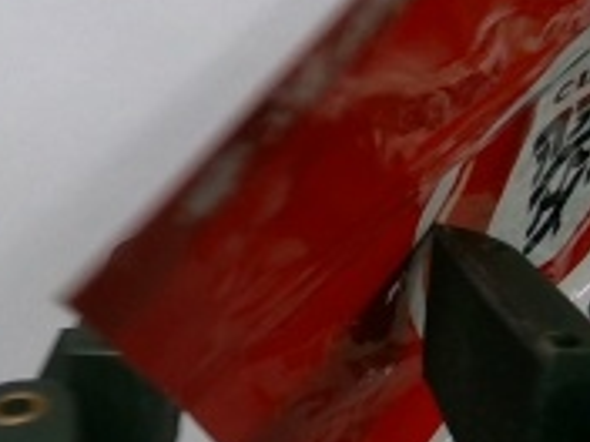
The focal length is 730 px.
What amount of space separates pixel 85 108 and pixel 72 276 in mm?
67

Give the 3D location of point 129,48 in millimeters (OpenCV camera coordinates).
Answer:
(-60, -62, 258)

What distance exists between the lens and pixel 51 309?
19.1cm

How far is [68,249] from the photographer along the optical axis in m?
0.204

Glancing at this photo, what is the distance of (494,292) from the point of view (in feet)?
0.274

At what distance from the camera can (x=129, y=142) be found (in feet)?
0.756

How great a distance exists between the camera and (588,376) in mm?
73

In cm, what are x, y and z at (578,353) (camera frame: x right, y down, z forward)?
(2.7, 1.3, 7.2)

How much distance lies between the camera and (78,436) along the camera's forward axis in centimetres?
6.6

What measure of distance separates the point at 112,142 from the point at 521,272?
6.58 inches

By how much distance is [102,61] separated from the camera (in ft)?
0.828

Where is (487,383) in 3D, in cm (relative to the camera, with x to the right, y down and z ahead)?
(2.1, 1.8, 8.3)

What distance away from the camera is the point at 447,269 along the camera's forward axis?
9.3 centimetres

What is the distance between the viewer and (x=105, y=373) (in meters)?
0.075
